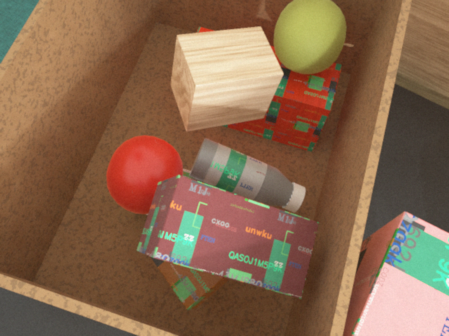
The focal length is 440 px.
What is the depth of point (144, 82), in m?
0.594
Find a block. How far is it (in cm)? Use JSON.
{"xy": [224, 77], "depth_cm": 38.5}
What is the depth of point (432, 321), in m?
0.288
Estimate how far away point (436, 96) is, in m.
0.627
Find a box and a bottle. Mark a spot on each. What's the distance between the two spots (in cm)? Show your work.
Box: pixel (228, 236), depth ≈ 32.8 cm
Bottle: pixel (245, 176), depth ≈ 44.7 cm
Gap across the image ≈ 4.6 cm
Depth gap = 44.7 - 32.8 = 11.9 cm
Distance = sqrt(gap across the image^2 + depth gap^2) = sqrt(4.6^2 + 11.9^2) = 12.8 cm
